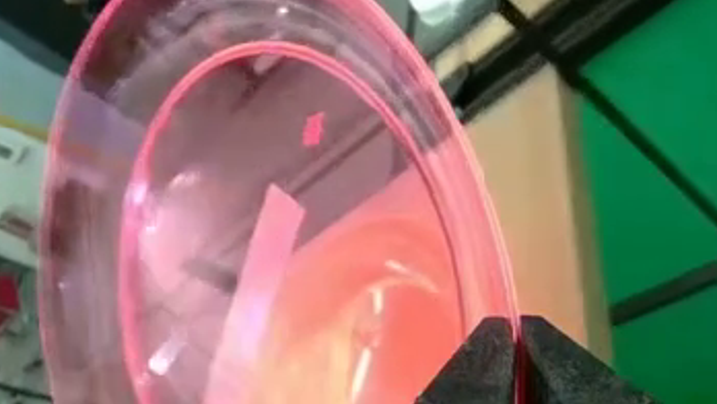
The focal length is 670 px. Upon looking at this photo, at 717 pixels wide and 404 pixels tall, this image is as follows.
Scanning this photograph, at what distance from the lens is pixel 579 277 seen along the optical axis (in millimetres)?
166

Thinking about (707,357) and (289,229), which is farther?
(707,357)

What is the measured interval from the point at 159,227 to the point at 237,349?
0.120 feet

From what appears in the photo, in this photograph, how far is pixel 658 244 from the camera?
326mm

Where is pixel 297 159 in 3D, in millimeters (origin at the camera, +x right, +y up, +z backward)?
(-13, 9, -154)

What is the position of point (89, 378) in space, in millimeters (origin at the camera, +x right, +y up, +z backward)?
(-64, -43, -169)

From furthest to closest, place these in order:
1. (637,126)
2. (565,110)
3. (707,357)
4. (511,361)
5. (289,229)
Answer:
(637,126)
(707,357)
(565,110)
(289,229)
(511,361)

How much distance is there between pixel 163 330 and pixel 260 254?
32 millimetres

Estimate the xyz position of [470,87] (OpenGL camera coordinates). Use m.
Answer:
(0.092, 0.092, -0.538)

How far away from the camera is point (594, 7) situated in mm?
453

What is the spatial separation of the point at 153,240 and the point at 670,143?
11.45 inches

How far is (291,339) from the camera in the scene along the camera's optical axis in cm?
15.5

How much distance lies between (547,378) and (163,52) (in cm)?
12.2

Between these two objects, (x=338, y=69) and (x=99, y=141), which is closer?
(x=338, y=69)

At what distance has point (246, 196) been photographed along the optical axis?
0.162m

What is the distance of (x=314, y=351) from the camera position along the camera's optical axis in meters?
0.152

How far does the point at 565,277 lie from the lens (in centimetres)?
16.9

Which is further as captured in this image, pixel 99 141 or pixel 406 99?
pixel 99 141

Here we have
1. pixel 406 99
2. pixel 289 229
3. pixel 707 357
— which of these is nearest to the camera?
pixel 406 99

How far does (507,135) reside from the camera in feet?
0.732

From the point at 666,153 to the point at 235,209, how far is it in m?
0.275

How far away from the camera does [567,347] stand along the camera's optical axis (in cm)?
8.7

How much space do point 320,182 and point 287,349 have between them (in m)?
0.039
